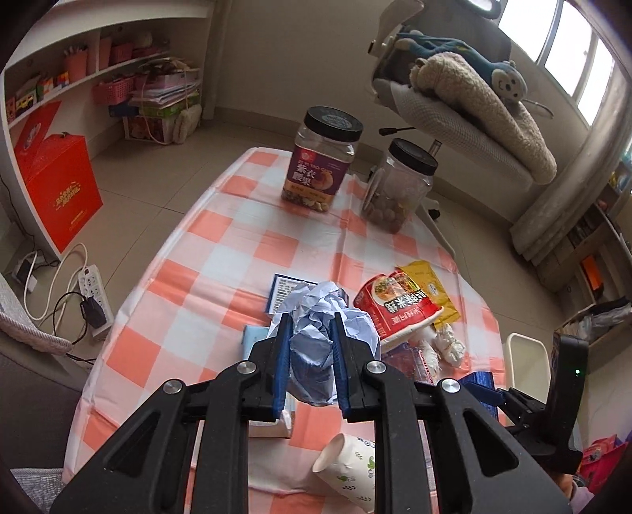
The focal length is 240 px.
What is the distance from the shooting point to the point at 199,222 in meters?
0.350

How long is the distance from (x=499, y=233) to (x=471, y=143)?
1258mm

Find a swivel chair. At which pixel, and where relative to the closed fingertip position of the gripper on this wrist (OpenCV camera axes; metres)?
(434, 117), offset (0.239, -0.313, 0.235)

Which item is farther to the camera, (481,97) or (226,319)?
(481,97)

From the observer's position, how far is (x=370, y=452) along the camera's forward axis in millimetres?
175

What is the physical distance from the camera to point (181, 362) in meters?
0.226

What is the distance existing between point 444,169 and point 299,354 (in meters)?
1.405

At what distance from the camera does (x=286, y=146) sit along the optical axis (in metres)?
1.083

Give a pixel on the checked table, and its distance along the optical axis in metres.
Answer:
(221, 252), 0.328 metres

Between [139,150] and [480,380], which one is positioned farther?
[139,150]

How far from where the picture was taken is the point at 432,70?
0.323 m

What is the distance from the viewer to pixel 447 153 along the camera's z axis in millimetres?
1076

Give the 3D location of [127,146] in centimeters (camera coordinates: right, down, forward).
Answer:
(-90.6, -57.0, 84.5)

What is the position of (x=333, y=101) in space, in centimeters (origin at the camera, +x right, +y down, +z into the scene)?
(10.7, -78.3, 99.7)

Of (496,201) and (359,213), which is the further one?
(496,201)

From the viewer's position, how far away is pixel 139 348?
0.216 metres

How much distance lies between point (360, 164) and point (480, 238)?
77.9cm

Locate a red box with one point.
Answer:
(55, 186)

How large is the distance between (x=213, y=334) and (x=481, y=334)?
445mm

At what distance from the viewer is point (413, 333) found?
0.811ft
